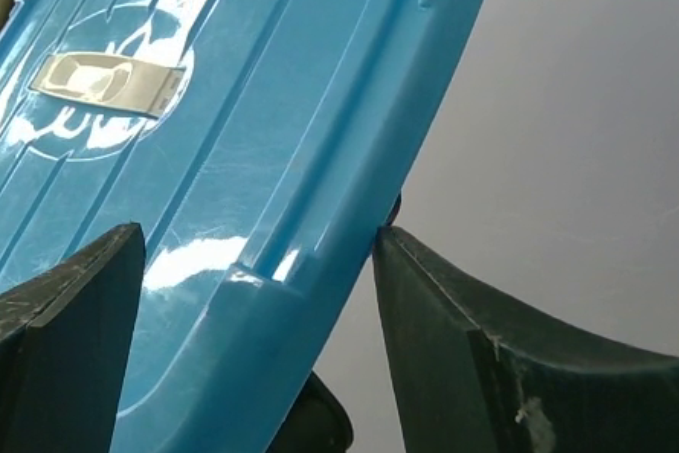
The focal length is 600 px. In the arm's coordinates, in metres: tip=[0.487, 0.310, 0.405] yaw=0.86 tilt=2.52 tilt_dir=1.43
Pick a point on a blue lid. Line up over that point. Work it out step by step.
Blue lid: pixel (218, 69)
Spot straight below the gripper: (274, 266)
Gap right in the image ≈ 0.024 m, after correcting for the viewing angle (in raw pixels, the point is left of the landing spot)
Gap up in the image ≈ 0.039 m
Image right, in the arm's axes = (cos(yaw), sin(yaw)) = (cos(0.86), sin(0.86)) = (0.652, 0.758)
Image up, in the arm's axes = (-sin(yaw), cos(yaw)) = (-0.758, 0.652)
Move = gap right · image right + gap up · image up = 0.024 · (0.652, 0.758) + 0.039 · (-0.758, 0.652) = (-0.014, 0.044) m
Goal = tip + move = (0.487, 0.310) + (-0.014, 0.044) = (0.473, 0.354) m
Length of the move = √((-0.014)² + 0.044²) = 0.046 m
Lined up already (within 0.02 m)? 0.046 ≥ 0.02, so no
